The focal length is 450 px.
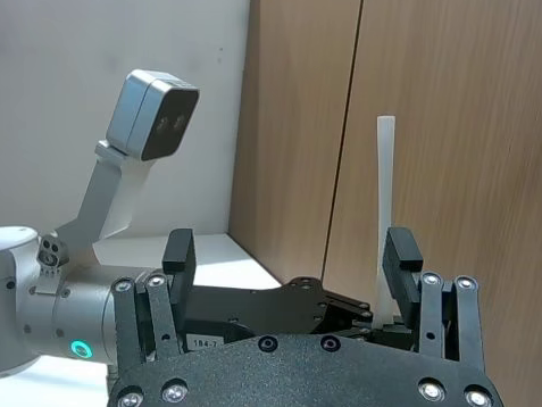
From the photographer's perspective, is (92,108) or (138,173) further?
(92,108)

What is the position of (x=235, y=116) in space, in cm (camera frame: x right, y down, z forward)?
(-7.1, -17.5, 89.2)

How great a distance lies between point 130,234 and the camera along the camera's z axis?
89.0 centimetres

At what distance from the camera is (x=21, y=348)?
27.3cm

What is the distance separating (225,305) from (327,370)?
0.137 metres

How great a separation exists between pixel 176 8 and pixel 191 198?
1.196 feet

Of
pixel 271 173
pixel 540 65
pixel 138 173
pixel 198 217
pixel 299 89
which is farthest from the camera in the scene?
pixel 198 217

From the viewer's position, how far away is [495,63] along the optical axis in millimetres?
394

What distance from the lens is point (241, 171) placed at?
0.898 metres

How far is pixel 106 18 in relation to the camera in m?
0.742

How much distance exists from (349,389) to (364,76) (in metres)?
0.505

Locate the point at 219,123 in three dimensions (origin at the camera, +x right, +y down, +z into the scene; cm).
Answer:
(-10.2, -16.0, 88.4)

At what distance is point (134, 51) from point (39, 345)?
2.084 feet

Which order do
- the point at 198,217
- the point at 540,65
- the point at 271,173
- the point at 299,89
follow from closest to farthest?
the point at 540,65 → the point at 299,89 → the point at 271,173 → the point at 198,217

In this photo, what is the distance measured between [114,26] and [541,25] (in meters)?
0.650

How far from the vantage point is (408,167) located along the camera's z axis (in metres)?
0.498

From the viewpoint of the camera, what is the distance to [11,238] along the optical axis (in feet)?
0.923

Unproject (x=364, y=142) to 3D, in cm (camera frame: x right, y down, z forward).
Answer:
(11.7, -7.7, 56.3)

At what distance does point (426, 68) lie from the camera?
0.469 metres

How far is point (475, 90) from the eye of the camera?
0.415 m

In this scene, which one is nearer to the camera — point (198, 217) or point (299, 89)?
point (299, 89)

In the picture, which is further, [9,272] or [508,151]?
[508,151]

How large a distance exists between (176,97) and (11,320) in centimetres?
17.1
